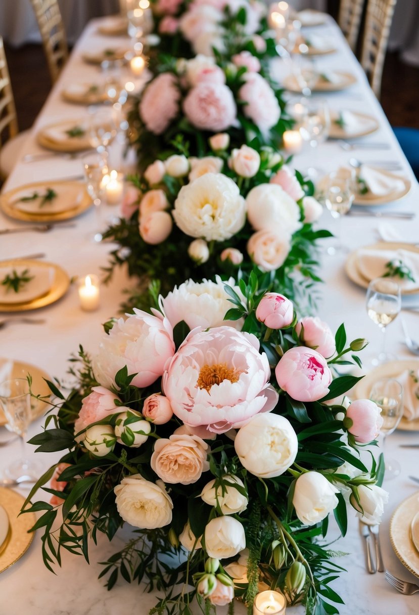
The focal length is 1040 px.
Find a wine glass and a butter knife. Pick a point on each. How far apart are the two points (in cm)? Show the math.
Wine glass: pixel (389, 415), depth ≈ 214.6 cm
Butter knife: pixel (368, 548), depth ≈ 208.7 cm
Difference in the image plane ≈ 26.8 cm
Depth difference = 214.6 - 208.7 = 5.9 cm
Distance = √(difference in the image plane² + depth difference²) = √(26.8² + 5.9²) = 27.4 cm
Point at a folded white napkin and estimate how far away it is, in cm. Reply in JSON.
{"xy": [380, 181], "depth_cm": 324.8}
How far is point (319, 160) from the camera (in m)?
3.485
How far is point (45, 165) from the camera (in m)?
3.500
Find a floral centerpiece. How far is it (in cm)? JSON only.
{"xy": [219, 221], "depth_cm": 240.5}
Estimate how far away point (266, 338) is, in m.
1.996
